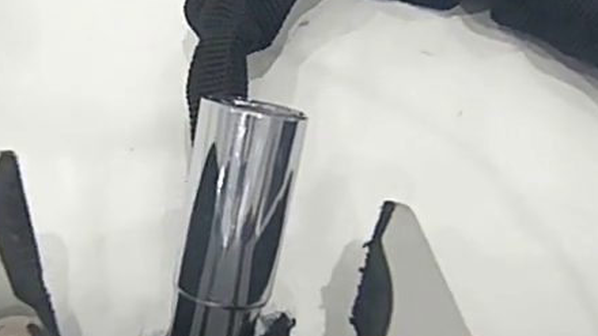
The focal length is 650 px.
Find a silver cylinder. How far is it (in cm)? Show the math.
Position in the image: (248, 146)
Endpoints: (184, 231), (279, 246)
Size in the image = √((279 − 184)² + (246 − 231)²) = 96 px
Actual size ≈ 1.6 cm
Distance from the camera = focal length × actual size / size in the image = 650 × 1.6 / 96 = 10.8 cm
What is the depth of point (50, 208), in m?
0.15
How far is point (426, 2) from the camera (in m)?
0.16
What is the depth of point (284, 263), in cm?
14.6
